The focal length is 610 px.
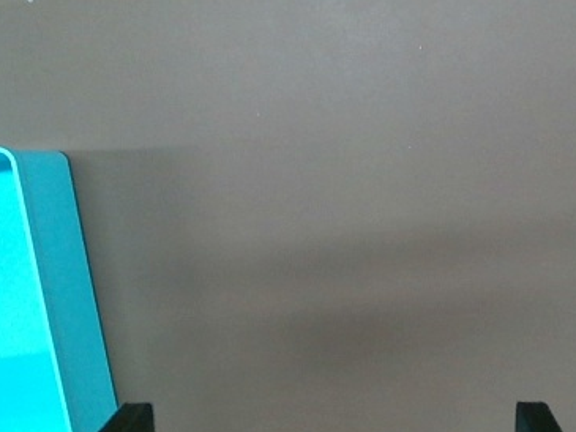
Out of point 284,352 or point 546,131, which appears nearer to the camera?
point 546,131

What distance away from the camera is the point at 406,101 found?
0.561 meters

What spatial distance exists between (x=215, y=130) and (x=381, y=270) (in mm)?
208

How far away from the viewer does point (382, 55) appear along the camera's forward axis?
0.556 metres

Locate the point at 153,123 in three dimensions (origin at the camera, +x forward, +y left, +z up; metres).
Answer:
(0.599, 0.125, 0.089)

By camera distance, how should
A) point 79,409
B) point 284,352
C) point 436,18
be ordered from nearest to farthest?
point 436,18, point 79,409, point 284,352

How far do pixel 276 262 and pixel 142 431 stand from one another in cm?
45.5

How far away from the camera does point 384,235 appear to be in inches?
23.14

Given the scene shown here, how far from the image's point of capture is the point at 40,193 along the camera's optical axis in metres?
0.561

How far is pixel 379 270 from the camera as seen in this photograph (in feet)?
1.952

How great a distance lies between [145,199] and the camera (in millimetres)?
615

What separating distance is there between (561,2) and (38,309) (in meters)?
0.589

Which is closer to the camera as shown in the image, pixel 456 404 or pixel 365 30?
pixel 365 30

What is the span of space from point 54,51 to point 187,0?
0.442 feet

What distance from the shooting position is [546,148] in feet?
1.804

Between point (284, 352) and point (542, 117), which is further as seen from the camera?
point (284, 352)

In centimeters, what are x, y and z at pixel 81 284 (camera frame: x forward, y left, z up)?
(61.6, 19.3, -6.4)

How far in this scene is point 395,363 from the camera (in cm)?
61.0

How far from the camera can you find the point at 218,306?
625 mm

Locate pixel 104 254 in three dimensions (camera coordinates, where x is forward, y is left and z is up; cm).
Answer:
(63.1, 17.6, -3.7)

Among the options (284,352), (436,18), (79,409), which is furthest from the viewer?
(284,352)

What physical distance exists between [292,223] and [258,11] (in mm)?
201

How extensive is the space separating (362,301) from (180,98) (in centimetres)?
26.2
